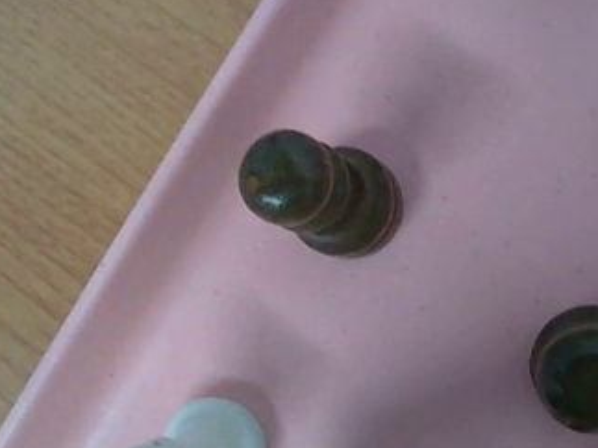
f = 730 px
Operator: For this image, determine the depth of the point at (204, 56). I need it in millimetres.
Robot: roughly 122 millimetres
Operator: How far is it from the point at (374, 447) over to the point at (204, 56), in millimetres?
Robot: roughly 67 millimetres
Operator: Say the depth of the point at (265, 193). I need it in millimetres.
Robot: roughly 83 millimetres
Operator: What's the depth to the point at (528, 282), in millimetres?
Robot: roughly 96 millimetres
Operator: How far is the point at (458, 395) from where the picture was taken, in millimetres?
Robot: roughly 98 millimetres
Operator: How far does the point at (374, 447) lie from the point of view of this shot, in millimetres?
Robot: roughly 101 millimetres
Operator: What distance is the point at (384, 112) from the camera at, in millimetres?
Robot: roughly 106 millimetres
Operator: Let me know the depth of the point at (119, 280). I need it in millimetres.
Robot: roughly 109 millimetres
